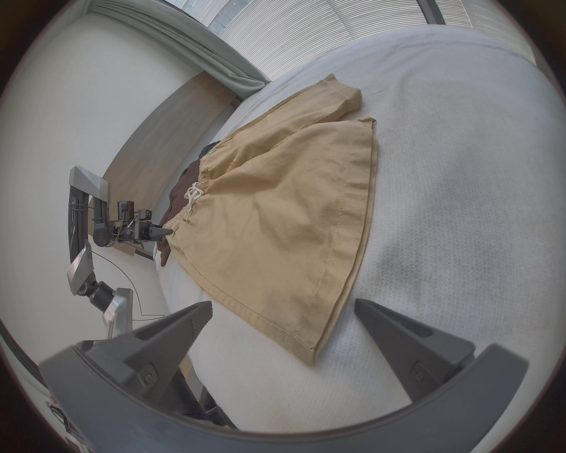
depth of the point at (320, 154)	15 centimeters
the point at (256, 119) z distance from camera	37 centimeters
more distant of the point at (352, 349) / the point at (301, 236)	The point at (301, 236)
the point at (259, 104) depth from viewpoint	57 centimeters
the point at (269, 331) depth from viewpoint	11 centimeters
lens-to-point at (179, 167) distance	86 centimeters
